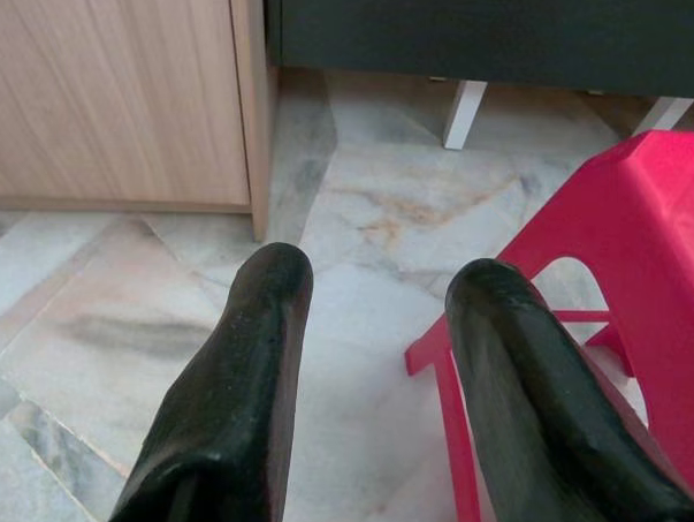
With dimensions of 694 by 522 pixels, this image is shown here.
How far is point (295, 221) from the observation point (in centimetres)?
82.4

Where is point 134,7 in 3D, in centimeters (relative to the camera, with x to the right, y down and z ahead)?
(-21.4, -25.4, 46.1)

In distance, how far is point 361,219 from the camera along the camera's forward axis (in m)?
0.845

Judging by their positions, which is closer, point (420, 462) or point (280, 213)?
point (420, 462)

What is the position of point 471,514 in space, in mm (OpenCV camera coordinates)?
(125, 255, 469)

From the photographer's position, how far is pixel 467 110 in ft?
2.933

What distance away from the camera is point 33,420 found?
1.946 ft

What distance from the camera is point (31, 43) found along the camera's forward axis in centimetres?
48.8

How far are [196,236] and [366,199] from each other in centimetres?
31.3

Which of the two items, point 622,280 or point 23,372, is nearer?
point 622,280

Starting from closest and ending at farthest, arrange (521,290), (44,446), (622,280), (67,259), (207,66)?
(521,290) → (622,280) → (207,66) → (44,446) → (67,259)

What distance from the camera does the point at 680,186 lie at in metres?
0.292

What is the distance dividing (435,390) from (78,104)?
1.954 feet

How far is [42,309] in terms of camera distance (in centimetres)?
68.0

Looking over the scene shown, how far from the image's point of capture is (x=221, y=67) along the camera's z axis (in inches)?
20.44

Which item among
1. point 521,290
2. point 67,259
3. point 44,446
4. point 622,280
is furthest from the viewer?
point 67,259

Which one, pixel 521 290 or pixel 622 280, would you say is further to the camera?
pixel 622 280

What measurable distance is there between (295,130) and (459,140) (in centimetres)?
34.1

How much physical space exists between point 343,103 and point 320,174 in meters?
0.233

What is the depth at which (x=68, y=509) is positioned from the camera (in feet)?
1.777

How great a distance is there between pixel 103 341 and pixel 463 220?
24.90 inches

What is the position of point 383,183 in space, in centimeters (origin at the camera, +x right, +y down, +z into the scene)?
(7.0, -15.0, 90.1)

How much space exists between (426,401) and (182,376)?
635mm
